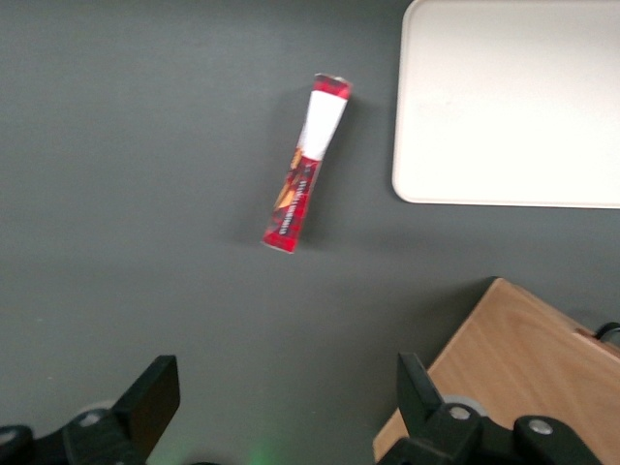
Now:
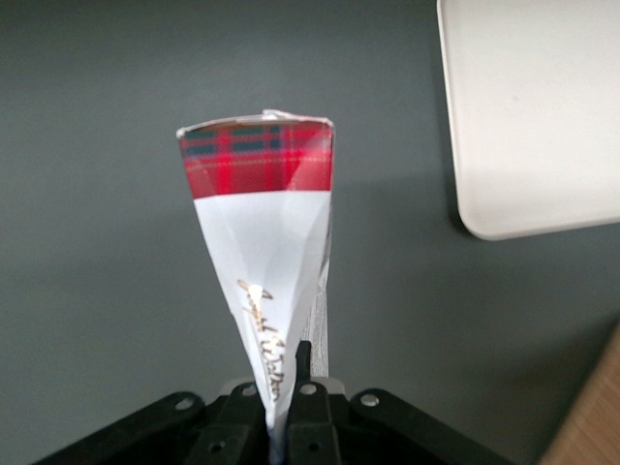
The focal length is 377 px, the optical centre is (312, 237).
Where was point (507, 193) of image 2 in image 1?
[429, 171]
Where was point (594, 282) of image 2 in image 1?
[478, 250]
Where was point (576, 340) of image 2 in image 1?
[459, 291]
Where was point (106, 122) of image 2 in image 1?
[128, 51]
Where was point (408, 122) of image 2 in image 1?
[368, 103]
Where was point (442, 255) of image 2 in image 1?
[375, 210]
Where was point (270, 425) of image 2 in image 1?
moved
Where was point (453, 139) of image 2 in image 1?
[398, 123]
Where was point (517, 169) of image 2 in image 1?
[440, 155]
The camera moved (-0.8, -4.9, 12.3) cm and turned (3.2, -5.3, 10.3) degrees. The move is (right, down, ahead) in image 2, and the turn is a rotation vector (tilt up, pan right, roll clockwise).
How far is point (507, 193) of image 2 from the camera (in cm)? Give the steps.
In image 1: (429, 171)
Lens distortion: small
Corrected for the turn = (429, 171) rotated by (-3.2, 5.3, -10.3) degrees = (455, 167)
Shift in x = 455 − 507 = -52 px
Pixels from centre = 455 − 312 = 143 px
Depth = (focal length × move right − pixels from centre × move ahead) ÷ shift = (377 × (-0.8) − 143 × 12.3) ÷ (-52) = (-301.6 − 1758.9) ÷ (-52) = -2060.5 ÷ (-52) = 39.6 cm
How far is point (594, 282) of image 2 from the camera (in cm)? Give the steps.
In image 1: (478, 250)
Lens distortion: small
Corrected for the turn = (478, 250) rotated by (-3.2, 5.3, -10.3) degrees = (523, 238)
Shift in x = 523 − 594 = -71 px
Pixels from centre = 523 − 312 = 211 px
Depth = (focal length × move right − pixels from centre × move ahead) ÷ shift = (377 × (-0.8) − 211 × 12.3) ÷ (-71) = (-301.6 − 2595.3) ÷ (-71) = -2896.9 ÷ (-71) = 40.8 cm
